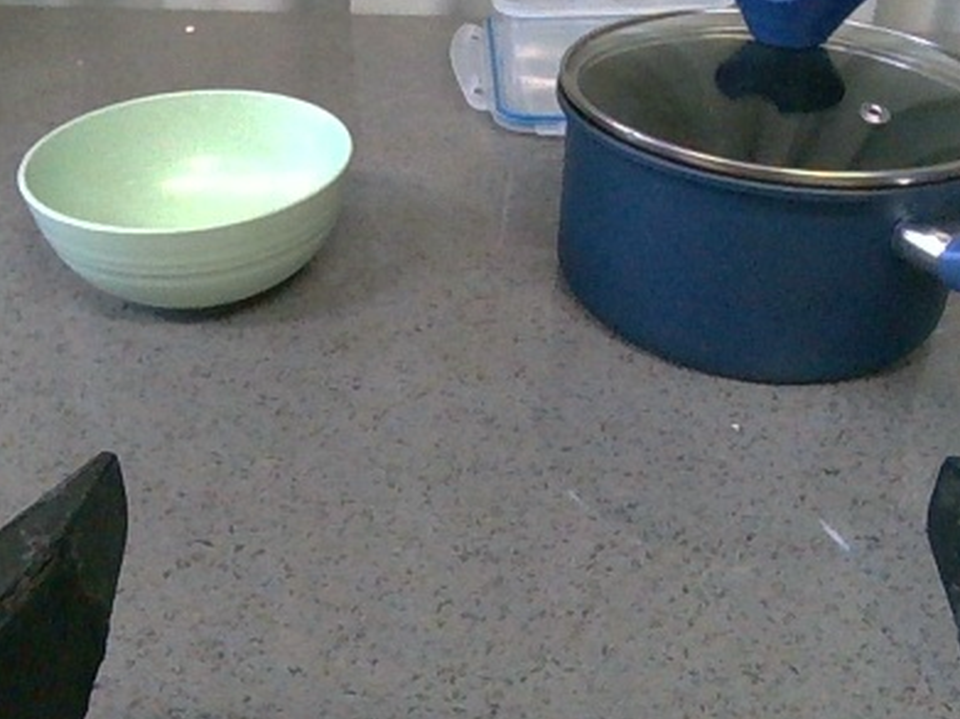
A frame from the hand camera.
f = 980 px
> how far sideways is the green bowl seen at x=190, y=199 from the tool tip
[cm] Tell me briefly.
It comes to 12.0 centimeters left.
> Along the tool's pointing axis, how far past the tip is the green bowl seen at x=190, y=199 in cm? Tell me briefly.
33.4 centimeters ahead.
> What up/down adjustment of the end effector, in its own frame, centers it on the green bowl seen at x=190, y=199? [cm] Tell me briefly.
Shift 13.4 centimeters down.
